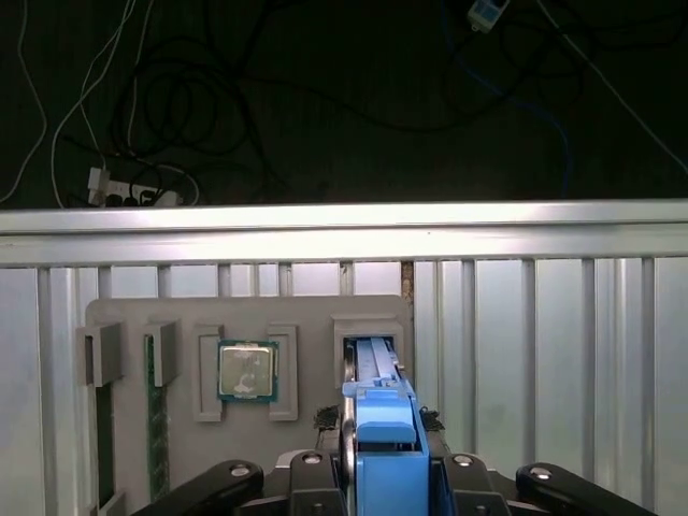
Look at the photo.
> whats closer to the camera the surface at column 557, row 42 or the surface at column 455, row 212
the surface at column 455, row 212
> Is the camera closer to the surface at column 154, row 80 than to the surface at column 174, row 215?
no
> Between the surface at column 174, row 215 and the surface at column 455, row 212, how far is it in m?
around 0.180m
> Depth estimate for the surface at column 159, row 392, please. (in m)
around 0.256m
> The surface at column 159, row 392 and the surface at column 452, row 425: distance in m?
around 0.186m
> Range to the surface at column 654, row 267 in m?
around 0.274m
> How far into the scene is the surface at column 452, row 425, counting from the camera in m?
around 0.277m
